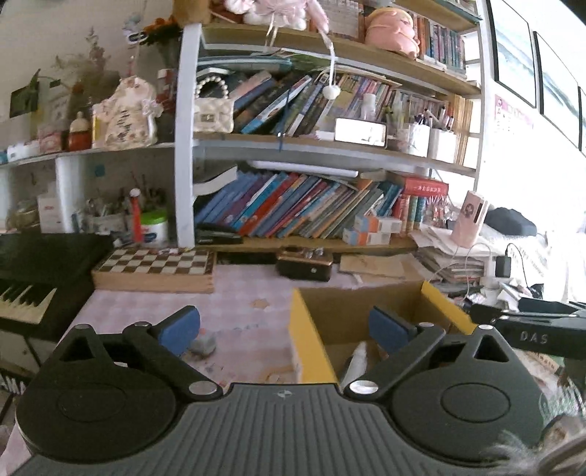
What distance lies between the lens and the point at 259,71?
61.2 cm

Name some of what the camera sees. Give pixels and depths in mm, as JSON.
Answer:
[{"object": "desk", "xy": [238, 304], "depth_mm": 543}]

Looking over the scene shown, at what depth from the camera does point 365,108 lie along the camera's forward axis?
0.692m

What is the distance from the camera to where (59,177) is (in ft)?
1.943

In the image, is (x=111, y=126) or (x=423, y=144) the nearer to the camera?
(x=111, y=126)

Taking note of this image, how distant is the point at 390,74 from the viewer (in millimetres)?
701

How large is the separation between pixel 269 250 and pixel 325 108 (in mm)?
429

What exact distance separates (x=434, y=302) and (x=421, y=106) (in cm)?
66.2

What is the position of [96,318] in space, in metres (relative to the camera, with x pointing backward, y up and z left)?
(-0.431, -0.145, 0.363)

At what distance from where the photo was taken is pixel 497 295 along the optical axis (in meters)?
0.550

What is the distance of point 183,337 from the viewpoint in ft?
0.371

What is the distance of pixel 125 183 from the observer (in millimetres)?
830

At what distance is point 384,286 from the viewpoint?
1.368 ft

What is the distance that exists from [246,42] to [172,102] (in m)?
0.261

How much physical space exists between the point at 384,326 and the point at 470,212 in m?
0.758

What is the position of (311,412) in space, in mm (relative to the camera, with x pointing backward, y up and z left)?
(-53, -38, -6)

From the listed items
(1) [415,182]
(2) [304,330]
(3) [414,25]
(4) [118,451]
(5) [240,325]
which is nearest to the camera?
(4) [118,451]

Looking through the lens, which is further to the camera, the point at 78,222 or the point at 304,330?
the point at 78,222
